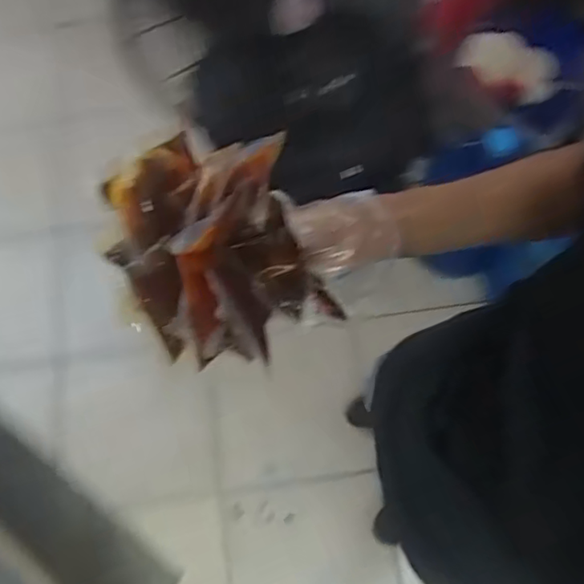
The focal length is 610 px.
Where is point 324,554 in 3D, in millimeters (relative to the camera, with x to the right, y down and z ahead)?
(77, 623, 1446)

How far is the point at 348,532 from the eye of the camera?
1462mm

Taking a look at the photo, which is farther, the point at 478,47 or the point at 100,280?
the point at 100,280

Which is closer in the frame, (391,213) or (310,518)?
(391,213)

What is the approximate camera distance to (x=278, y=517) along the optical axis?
146.4 centimetres

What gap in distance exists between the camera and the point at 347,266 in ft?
1.63

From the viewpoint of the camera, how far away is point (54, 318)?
1.68 metres

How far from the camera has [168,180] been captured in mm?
415

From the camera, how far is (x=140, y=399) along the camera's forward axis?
63.50 inches

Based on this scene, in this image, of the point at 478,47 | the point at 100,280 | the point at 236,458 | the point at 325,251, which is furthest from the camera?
the point at 100,280

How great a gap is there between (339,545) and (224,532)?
0.909 ft

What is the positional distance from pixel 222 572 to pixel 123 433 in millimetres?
422

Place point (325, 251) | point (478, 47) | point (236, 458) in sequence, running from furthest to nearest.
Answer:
point (236, 458)
point (478, 47)
point (325, 251)

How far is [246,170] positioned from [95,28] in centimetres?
179.0

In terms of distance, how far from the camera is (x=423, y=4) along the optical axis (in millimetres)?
1487

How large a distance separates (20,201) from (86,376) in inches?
21.54

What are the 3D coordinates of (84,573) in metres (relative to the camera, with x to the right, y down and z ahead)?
(-0.584, 0.792, 1.718)

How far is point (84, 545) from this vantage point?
175.4cm

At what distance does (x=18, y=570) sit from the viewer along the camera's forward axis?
4.622ft

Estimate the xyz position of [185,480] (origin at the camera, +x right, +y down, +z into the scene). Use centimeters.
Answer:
(-26.4, 46.7, 151.3)

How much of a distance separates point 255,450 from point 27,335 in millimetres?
688

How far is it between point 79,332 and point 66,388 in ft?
0.52

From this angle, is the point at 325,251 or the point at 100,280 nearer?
the point at 325,251
